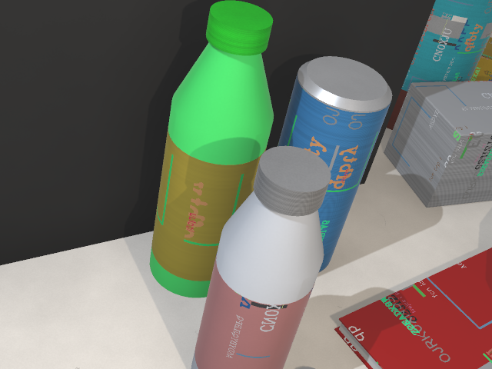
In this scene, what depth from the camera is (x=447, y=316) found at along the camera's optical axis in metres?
0.411

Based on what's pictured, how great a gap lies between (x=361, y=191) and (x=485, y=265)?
0.105 m

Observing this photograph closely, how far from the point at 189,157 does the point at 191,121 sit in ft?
0.067

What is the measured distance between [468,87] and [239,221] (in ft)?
1.019

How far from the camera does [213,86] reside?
318 mm

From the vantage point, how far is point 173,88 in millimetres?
367

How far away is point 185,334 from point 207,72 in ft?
0.493

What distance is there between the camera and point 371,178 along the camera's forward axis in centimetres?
52.5

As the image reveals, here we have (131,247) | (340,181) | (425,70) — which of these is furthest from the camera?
(425,70)

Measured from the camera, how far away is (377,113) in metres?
0.351

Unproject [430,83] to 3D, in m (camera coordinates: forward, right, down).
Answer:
(0.517, 0.142, -0.078)

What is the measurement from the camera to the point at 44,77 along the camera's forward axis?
0.325m

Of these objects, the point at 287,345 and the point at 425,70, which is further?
the point at 425,70

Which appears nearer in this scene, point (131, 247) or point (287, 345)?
point (287, 345)

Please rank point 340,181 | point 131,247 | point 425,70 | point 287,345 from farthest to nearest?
point 425,70
point 131,247
point 340,181
point 287,345

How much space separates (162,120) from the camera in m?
0.378

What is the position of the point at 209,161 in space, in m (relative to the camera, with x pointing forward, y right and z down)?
(0.334, -0.018, -0.012)

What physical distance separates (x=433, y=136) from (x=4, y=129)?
0.305 metres

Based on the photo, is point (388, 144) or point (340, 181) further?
point (388, 144)

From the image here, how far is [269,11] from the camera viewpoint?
14.39 inches

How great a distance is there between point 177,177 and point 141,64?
0.062 m

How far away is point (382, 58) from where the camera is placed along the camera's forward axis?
0.435 metres

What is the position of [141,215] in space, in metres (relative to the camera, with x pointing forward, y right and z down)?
(0.420, -0.066, 0.020)
